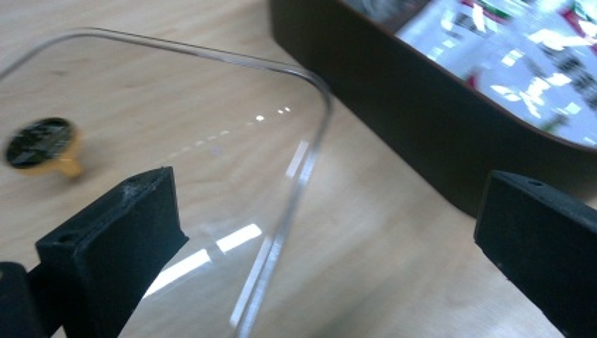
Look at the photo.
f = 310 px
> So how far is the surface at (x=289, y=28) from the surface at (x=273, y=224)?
About 14.0 centimeters, straight-line.
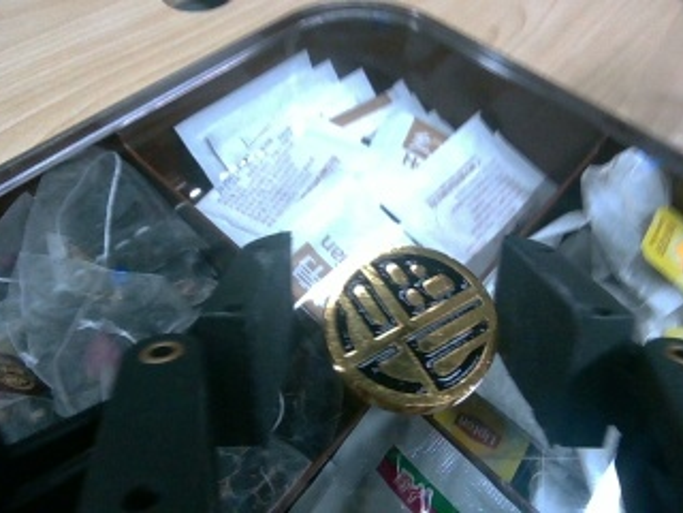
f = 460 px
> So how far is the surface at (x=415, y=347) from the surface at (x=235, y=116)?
About 13.7 centimeters, straight-line.
